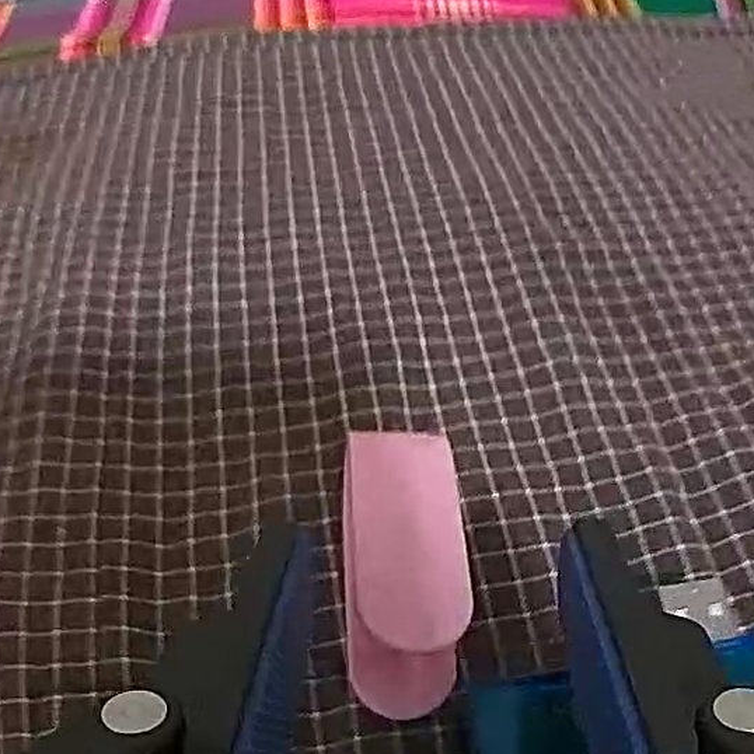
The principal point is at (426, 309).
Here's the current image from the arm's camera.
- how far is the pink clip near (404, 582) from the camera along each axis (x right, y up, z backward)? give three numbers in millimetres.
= (-4, -38, -123)
